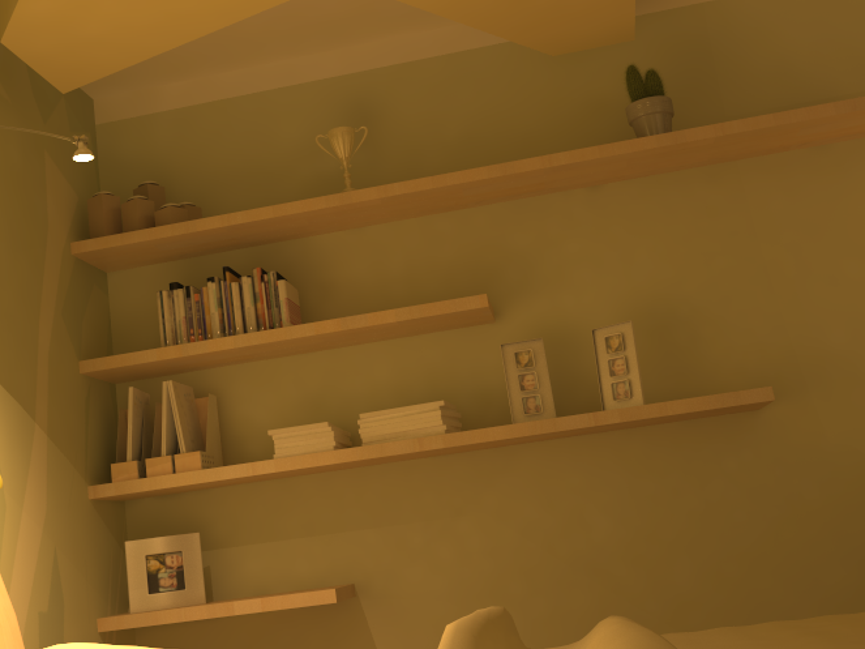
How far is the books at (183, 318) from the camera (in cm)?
385.1
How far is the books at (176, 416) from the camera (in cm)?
376.4
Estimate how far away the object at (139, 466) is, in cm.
379.4
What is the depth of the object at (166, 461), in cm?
377.4
